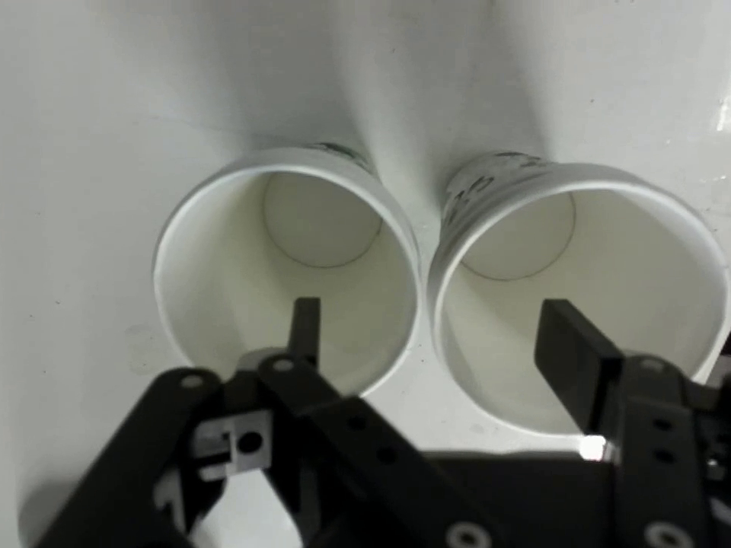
Work out how far the surface at (341, 78) is from the surface at (265, 464).
[A] 0.425 m
[B] 0.822 m
[C] 0.220 m
Answer:
[C] 0.220 m
Would you say the surface at (395, 383) or the surface at (265, 464) is farther from the camera?
[A] the surface at (265, 464)
[B] the surface at (395, 383)
Answer:
[B] the surface at (395, 383)
What distance separates the surface at (34, 292) from the camera?
[A] 0.193 m
[B] 0.335 m
Answer:
[B] 0.335 m
